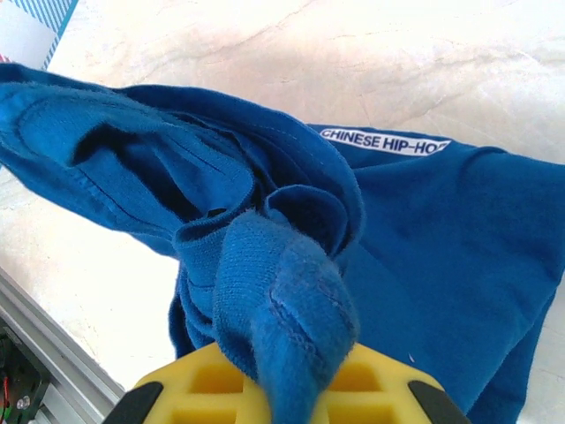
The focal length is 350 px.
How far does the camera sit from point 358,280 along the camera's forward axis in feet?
0.701

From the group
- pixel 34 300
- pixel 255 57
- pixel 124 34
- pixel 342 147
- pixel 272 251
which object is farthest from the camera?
pixel 124 34

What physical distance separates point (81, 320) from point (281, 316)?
0.410 metres

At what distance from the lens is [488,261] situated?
0.192 metres

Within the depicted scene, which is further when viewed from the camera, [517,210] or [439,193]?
[439,193]

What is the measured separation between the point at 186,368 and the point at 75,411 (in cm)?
38.2

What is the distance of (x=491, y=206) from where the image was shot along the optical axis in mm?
194

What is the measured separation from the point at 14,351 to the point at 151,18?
461mm

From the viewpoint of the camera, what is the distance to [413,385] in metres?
0.061

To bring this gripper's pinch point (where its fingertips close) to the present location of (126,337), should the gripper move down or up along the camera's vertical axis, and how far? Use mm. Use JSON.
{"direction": "down", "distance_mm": 89}

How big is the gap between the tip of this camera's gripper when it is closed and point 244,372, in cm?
3.1

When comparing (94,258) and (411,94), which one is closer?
(411,94)

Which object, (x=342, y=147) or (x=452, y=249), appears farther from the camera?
(x=342, y=147)

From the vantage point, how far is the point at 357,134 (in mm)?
252

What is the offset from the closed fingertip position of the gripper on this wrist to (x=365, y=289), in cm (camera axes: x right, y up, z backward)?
(5.1, -1.1, -11.8)

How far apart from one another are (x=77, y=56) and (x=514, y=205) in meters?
0.635

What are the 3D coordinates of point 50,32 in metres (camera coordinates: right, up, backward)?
(-0.427, 0.339, -0.644)

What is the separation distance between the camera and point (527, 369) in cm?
18.3

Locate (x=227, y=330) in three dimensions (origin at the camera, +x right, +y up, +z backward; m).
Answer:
(-0.009, -0.021, -0.062)

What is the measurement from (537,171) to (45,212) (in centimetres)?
54.8

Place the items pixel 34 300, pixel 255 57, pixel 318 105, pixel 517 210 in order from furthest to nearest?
pixel 34 300
pixel 255 57
pixel 318 105
pixel 517 210

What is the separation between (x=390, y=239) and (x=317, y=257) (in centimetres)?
17.3

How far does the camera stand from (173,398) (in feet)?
0.192

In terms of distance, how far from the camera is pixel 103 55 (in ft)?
1.686

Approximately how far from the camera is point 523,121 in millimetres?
224

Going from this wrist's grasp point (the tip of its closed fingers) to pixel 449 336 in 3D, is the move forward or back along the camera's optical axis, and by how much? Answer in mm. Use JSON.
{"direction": "forward", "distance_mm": 94}

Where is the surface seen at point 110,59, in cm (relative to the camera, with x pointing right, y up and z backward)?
(-24.4, 22.4, -50.1)
